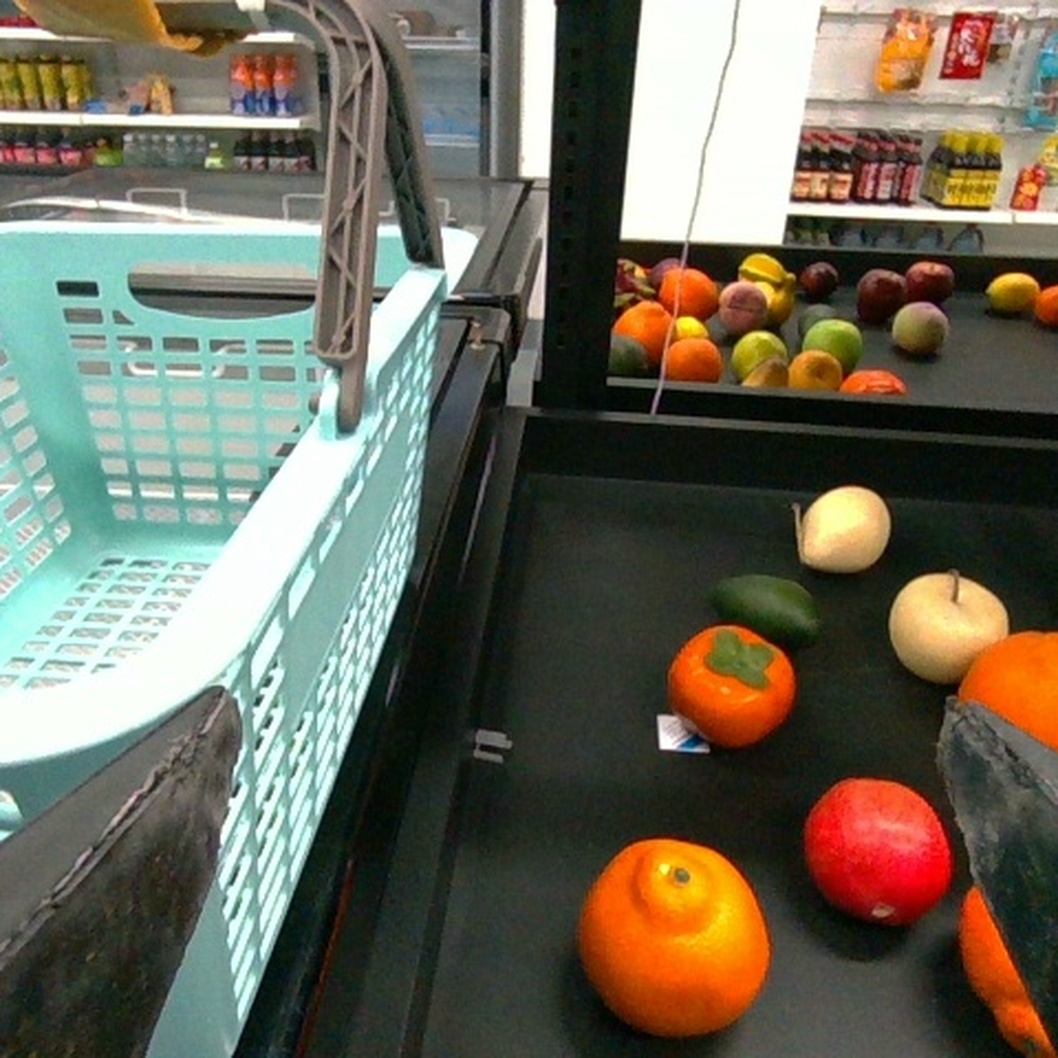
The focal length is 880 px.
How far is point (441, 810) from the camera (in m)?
0.49
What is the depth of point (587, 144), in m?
0.82
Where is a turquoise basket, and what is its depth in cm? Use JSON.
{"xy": [95, 441], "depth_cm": 51.8}
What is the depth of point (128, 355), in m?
0.49
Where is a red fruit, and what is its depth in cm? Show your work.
Location: (880, 847)
Opposite edges: (803, 851), (951, 851)
Span in the image = 951 − 803 = 148 px
Actual span ≈ 8.0 cm
Distance = focal length × actual span / span in the image = 880 × 8.0 / 148 = 47.6 cm
